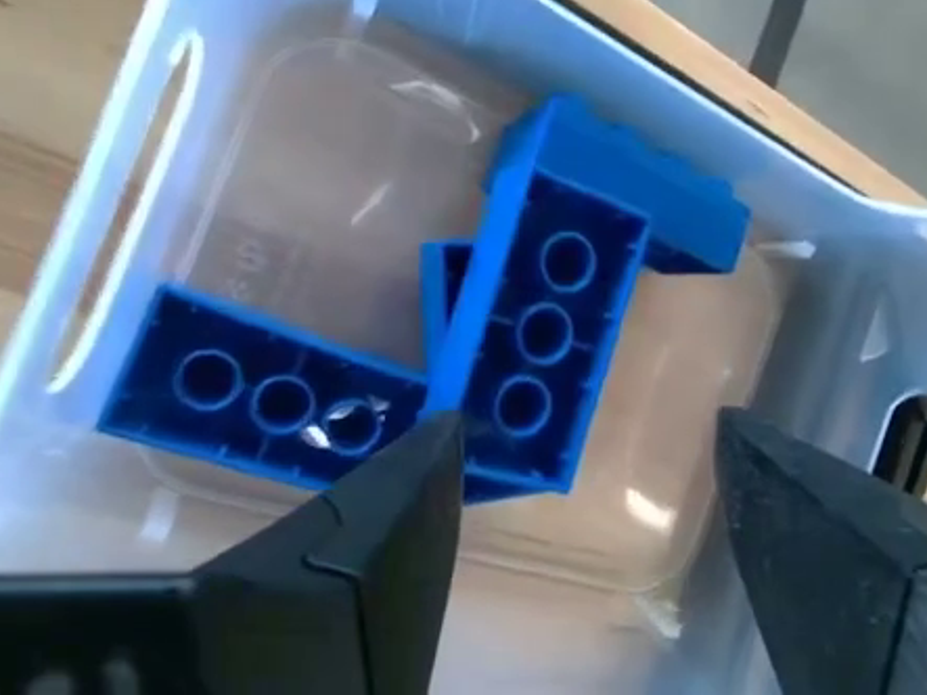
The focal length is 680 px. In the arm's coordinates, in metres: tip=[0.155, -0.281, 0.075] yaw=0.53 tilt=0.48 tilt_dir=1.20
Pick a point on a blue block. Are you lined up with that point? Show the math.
Blue block: at (237, 392)
Spot straight below the gripper: (506, 394)
Offset right in the picture ≈ -0.055 m
Offset up in the picture ≈ 0.002 m
Picture right, in the arm's axes = (cos(yaw), sin(yaw)) = (cos(0.53), sin(0.53)) = (0.863, 0.506)
Picture up, in the arm's axes = (-sin(yaw), cos(yaw)) = (-0.506, 0.863)
Move = offset right · picture right + offset up · picture up = -0.055 · (0.863, 0.506) + 0.002 · (-0.506, 0.863) = (-0.048, -0.026) m
Target = tip + move = (0.155, -0.281) + (-0.048, -0.026) = (0.107, -0.307) m
Distance to move = √((-0.048)² + (-0.026)²) = 0.055 m
Lined up (within 0.02 m)? 0.055 ≥ 0.02, so no
